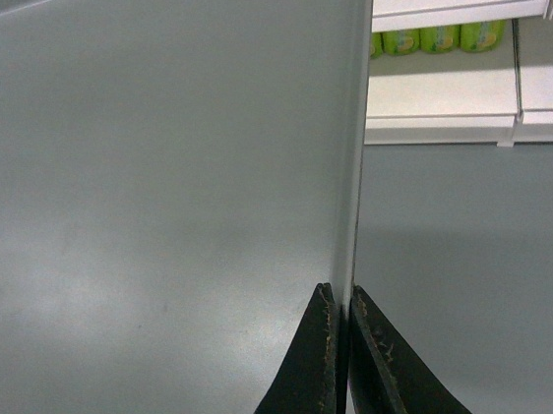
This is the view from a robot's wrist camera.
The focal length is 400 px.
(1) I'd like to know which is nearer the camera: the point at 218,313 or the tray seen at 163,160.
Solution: The point at 218,313.
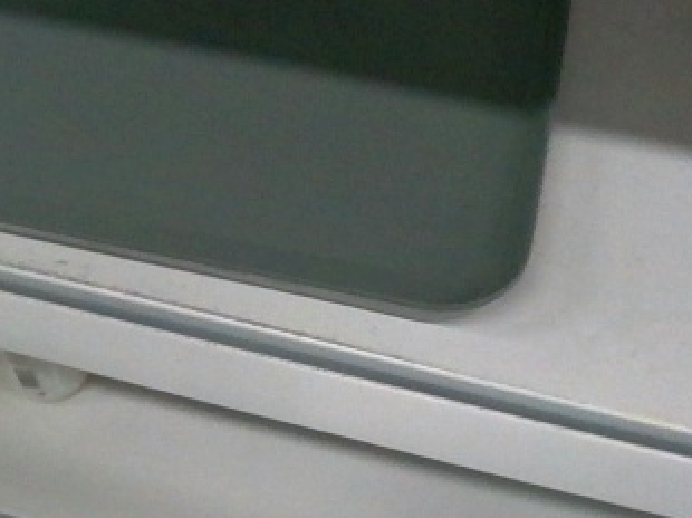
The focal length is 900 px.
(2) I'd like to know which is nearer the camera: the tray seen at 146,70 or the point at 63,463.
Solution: The tray seen at 146,70.
